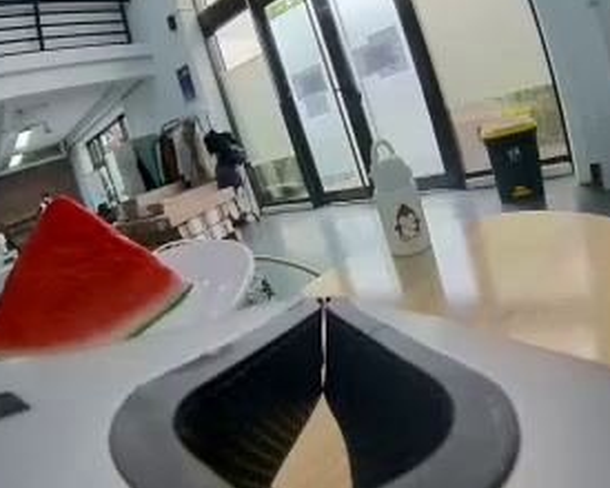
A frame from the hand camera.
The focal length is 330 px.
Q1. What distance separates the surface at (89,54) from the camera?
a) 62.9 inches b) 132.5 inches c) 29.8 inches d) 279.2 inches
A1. b

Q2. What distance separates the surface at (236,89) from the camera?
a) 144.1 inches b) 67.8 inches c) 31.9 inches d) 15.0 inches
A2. a

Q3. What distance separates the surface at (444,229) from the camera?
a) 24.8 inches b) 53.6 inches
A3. a

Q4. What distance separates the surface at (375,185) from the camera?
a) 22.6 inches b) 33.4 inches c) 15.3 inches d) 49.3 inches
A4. a

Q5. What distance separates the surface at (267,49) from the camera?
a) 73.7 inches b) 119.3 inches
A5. b

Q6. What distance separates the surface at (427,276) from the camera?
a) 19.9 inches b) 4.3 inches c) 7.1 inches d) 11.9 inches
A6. a

